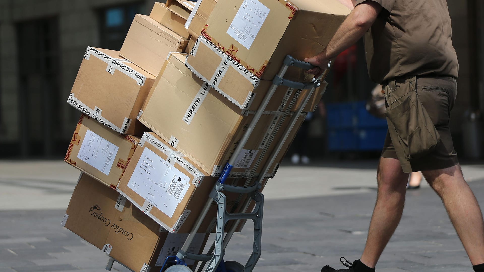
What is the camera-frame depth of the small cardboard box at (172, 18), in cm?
631.6
